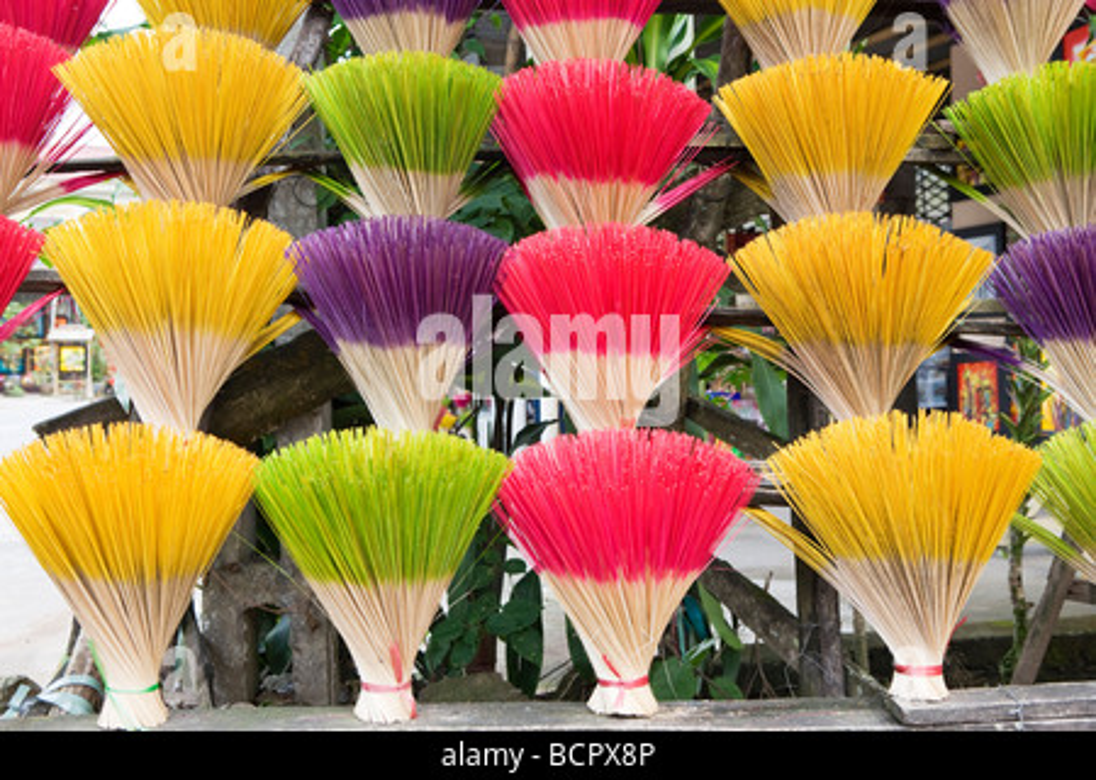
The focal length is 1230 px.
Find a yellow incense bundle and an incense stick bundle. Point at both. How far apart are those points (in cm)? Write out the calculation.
Yellow incense bundle: pixel (902, 525), depth ≈ 151.6 cm
Incense stick bundle: pixel (381, 539), depth ≈ 151.0 cm
Offset across the image ≈ 63.9 cm
Depth offset = 151.6 - 151.0 = 0.6 cm
Distance = √(offset across the image² + depth offset²) = √(63.9² + 0.6²) = 63.9 cm
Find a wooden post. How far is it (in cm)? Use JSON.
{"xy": [812, 586], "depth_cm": 191.7}
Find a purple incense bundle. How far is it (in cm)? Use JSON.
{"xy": [400, 308], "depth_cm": 167.8}
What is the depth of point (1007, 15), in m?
1.950
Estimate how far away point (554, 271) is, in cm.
164.6
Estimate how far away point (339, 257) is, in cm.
165.6
